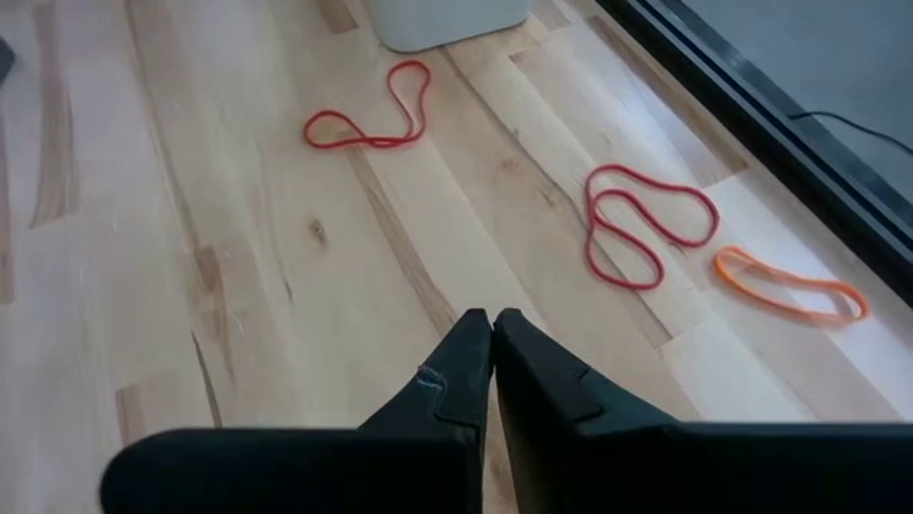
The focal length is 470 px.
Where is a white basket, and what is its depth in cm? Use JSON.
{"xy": [417, 23], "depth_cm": 33.1}
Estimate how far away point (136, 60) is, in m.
0.357
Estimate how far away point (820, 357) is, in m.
0.241
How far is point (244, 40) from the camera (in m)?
0.365
